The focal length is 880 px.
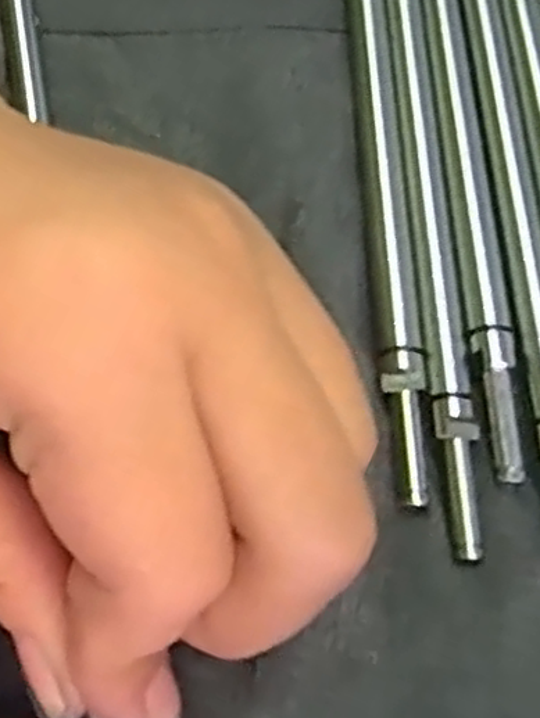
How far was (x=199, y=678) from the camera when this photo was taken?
0.142 metres

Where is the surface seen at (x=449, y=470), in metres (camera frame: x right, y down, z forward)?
(0.030, 0.018, 0.155)

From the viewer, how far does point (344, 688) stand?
145mm

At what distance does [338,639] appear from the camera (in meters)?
0.147

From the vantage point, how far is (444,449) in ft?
0.513

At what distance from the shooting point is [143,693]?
13.1 cm

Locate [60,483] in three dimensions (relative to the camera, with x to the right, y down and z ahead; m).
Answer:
(-0.025, 0.015, 0.105)

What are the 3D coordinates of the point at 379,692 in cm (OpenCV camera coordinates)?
(1.6, 5.1, 14.4)

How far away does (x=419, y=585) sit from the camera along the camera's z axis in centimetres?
15.0

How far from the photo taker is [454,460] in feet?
0.509

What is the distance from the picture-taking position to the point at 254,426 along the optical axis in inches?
4.36

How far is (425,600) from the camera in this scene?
0.149 meters
